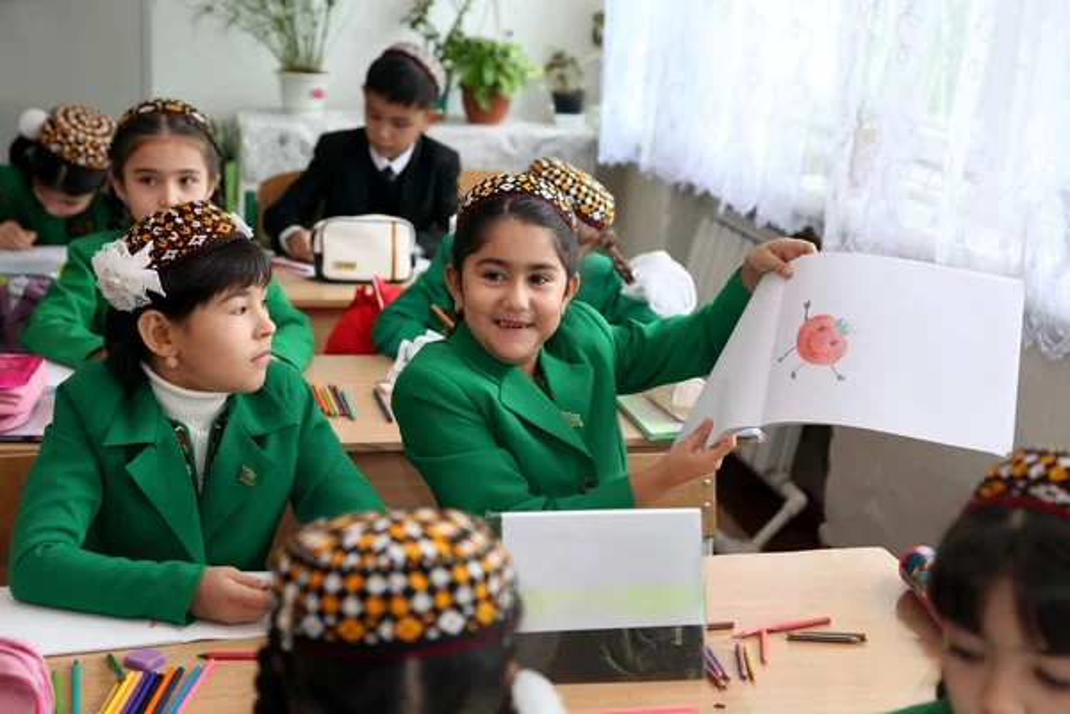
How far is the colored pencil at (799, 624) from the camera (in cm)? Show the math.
Edge pixels: (767, 629), (831, 619)
Actual size parallel to the image plane ≈ 8.1 cm
Size in the image = √((831 - 767)² + (629 - 619)²) = 65 px
Focal length ≈ 1210 px
Depth = focal length × actual size / size in the image = 1210 × 8.1 / 65 = 150.8 cm
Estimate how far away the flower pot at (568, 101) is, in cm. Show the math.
Edge pixels: (552, 99), (584, 99)
Actual size parallel to the image plane ≈ 15.2 cm
Size in the image = 584 - 552 = 32 px
Depth = focal length × actual size / size in the image = 1210 × 15.2 / 32 = 574.8 cm
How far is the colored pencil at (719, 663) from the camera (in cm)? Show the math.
Edge pixels: (705, 645), (730, 680)
Actual size parallel to the image plane ≈ 4.9 cm
Size in the image = √((730 - 705)² + (680 - 645)²) = 43 px
Depth = focal length × actual size / size in the image = 1210 × 4.9 / 43 = 137.9 cm
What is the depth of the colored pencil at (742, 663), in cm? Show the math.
Edge pixels: (739, 643), (743, 679)
Actual size parallel to the image plane ≈ 4.3 cm
Size in the image = √((743 - 739)² + (679 - 643)²) = 36 px
Depth = focal length × actual size / size in the image = 1210 × 4.3 / 36 = 144.5 cm
